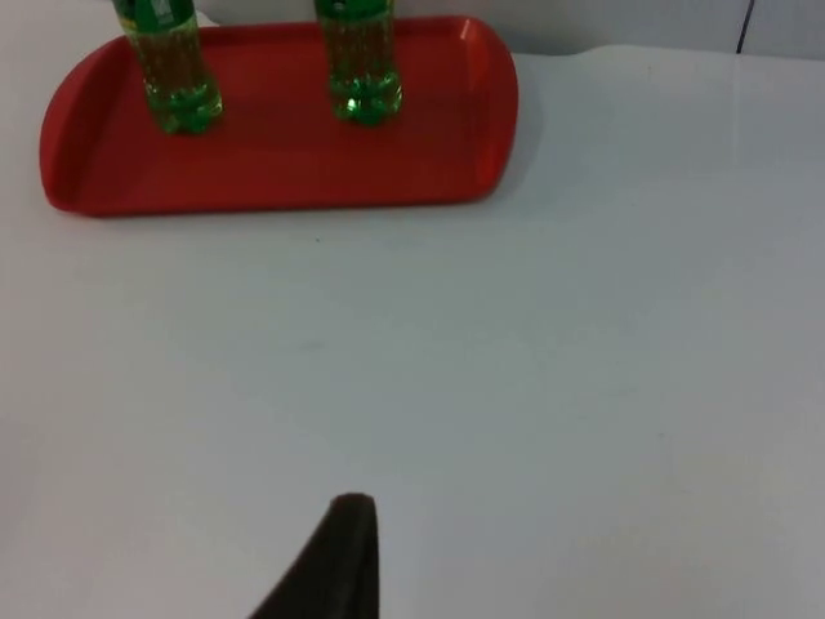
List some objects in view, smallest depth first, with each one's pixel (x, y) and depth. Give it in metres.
1. green bottle: [364, 76], 0.638 m
2. green bottle: [182, 96], 0.643 m
3. red tray: [277, 143], 0.654 m

